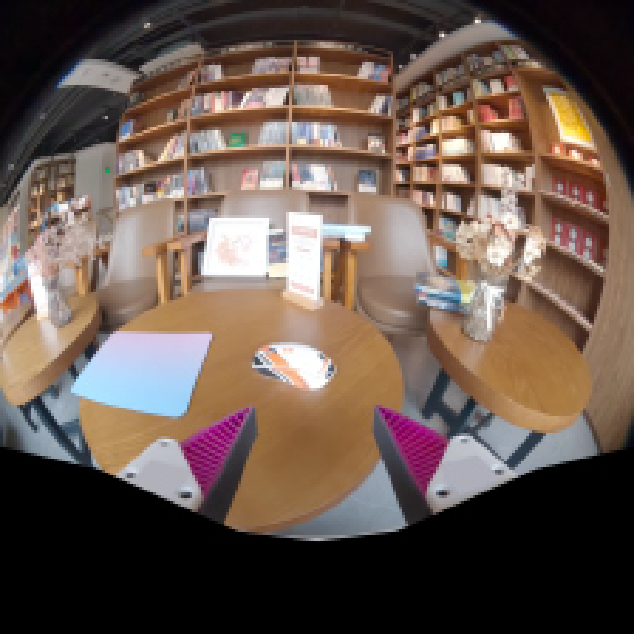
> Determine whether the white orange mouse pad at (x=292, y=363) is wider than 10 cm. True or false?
false
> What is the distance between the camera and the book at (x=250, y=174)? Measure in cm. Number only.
186.7
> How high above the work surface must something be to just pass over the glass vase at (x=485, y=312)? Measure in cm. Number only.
14.3
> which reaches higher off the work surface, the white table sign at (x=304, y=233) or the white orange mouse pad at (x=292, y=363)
white table sign
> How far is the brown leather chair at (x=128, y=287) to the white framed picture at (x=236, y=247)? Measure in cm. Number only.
57.6
